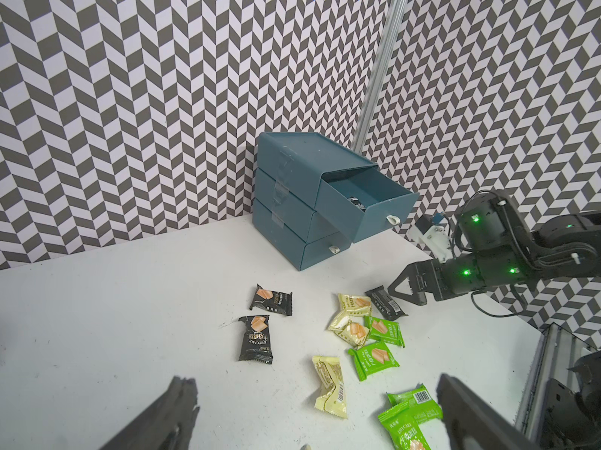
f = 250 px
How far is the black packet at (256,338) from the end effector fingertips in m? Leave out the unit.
0.345
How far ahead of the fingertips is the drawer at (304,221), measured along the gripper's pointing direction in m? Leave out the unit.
0.416
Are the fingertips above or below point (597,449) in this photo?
above
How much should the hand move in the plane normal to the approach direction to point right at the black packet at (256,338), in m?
left: 0.072, down: 0.239
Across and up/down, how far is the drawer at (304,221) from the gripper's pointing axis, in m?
right: 0.009, down: 0.120
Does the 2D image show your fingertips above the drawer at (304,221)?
no
